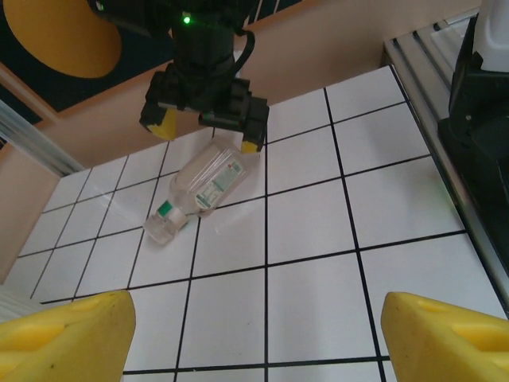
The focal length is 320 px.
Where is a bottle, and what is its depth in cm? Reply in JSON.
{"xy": [212, 174], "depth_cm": 40.3}
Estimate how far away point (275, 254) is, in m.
0.356
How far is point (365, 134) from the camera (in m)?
0.407
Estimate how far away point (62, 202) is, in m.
0.634
